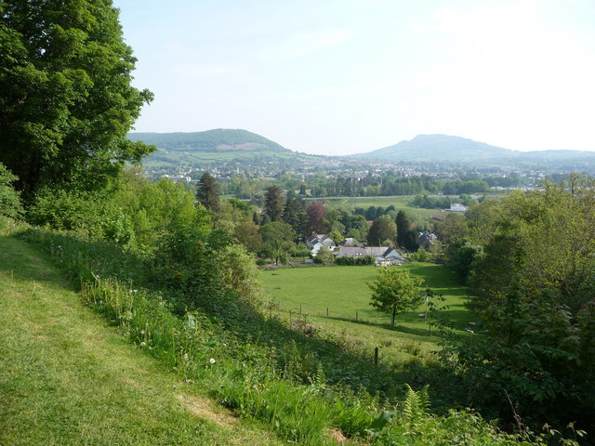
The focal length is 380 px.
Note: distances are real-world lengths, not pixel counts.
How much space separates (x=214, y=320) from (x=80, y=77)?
1365 cm

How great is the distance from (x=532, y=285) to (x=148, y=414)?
21106 mm

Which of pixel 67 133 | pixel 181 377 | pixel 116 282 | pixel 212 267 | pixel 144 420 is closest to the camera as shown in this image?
pixel 144 420

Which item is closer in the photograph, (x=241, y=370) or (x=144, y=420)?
(x=144, y=420)

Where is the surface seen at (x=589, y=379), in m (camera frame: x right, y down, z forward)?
(5.02, 2.69, 6.48)

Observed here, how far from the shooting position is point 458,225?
79688 mm

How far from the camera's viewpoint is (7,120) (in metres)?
16.7

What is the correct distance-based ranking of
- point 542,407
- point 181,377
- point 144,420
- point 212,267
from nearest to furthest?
point 144,420 < point 181,377 < point 542,407 < point 212,267

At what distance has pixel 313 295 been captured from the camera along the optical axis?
47.1 m

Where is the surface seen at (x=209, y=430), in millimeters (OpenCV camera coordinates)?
(-978, 2314, 4203)

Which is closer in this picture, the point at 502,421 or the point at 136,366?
the point at 136,366

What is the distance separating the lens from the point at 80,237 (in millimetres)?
14000

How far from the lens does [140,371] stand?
5258 millimetres

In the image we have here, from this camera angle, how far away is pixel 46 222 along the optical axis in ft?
54.7

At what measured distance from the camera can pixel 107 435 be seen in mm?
3793

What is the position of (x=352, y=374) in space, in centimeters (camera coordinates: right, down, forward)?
(136, 373, 925)

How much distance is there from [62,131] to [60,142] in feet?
3.69

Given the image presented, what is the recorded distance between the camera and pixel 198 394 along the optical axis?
198 inches

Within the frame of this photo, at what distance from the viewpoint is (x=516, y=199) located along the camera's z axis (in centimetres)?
3603

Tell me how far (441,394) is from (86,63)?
19352mm

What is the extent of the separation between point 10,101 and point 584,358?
70.8 feet

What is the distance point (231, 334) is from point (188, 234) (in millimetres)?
5105

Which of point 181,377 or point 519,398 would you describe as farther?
point 519,398
